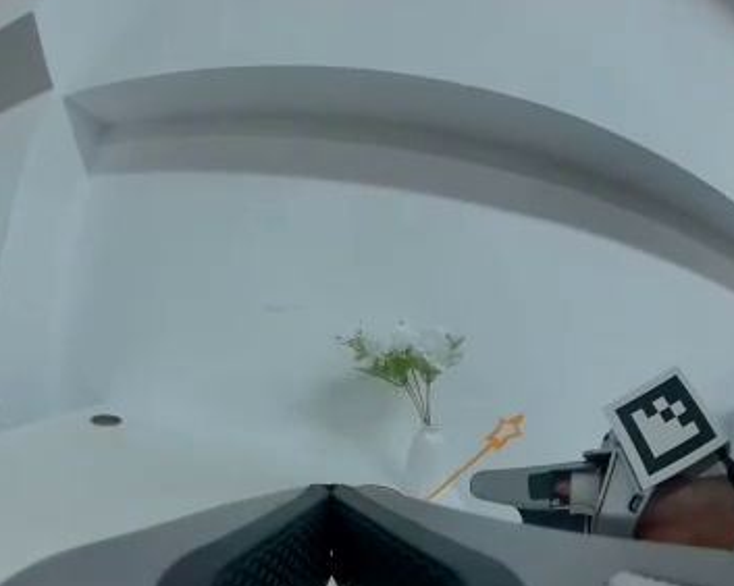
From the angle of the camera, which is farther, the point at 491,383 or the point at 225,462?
the point at 491,383

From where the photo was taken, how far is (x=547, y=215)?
654 millimetres

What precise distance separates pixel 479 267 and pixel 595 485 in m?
0.491

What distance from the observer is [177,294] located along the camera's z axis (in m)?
0.604

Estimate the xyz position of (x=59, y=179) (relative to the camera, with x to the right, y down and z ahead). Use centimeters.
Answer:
(-72.9, -30.4, 54.0)

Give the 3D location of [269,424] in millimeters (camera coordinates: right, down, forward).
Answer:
(-196, 268, 580)

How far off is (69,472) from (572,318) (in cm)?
95.2

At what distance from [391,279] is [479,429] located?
0.354 meters

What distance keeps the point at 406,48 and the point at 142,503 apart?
2.750 ft

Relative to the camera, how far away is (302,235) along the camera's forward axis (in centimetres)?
62.7

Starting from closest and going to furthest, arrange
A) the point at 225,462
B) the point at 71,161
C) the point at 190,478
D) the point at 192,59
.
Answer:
the point at 190,478 < the point at 225,462 < the point at 192,59 < the point at 71,161

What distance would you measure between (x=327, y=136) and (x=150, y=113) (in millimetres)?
451

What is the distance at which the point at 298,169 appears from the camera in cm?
64.5

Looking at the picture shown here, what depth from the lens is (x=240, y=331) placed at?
60.0cm

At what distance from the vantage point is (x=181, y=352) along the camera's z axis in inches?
23.21

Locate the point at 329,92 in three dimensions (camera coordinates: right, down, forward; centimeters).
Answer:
(-6.5, -40.2, 57.8)

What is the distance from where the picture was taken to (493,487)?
0.756 feet

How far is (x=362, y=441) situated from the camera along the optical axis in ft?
1.919

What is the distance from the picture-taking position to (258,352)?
1.958ft

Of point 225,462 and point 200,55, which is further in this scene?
point 200,55

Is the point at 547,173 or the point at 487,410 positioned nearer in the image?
the point at 487,410

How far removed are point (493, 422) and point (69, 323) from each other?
3.381 feet

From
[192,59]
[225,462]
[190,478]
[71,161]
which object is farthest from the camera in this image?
[71,161]
